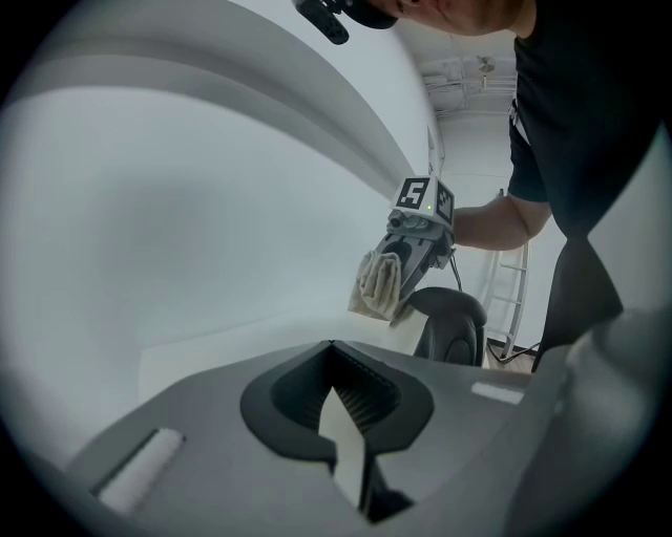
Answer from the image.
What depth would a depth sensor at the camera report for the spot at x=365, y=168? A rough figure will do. About 64 cm.
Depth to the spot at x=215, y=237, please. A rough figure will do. It's roughly 29 cm from the lens.
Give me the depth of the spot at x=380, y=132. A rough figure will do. I'd say 47 cm.
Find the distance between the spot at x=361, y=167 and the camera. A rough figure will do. I'd say 62 cm.
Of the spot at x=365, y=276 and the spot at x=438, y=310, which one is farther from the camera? The spot at x=365, y=276.
